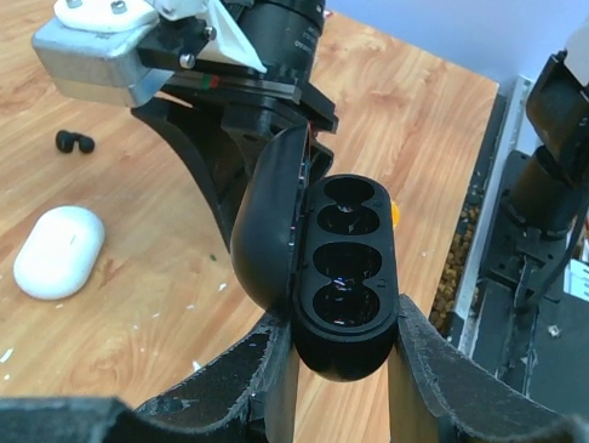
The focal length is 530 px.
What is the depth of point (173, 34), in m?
0.182
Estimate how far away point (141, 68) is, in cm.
18.7
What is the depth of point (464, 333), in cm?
38.4
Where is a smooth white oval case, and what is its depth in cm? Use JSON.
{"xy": [57, 255], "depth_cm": 30.2}
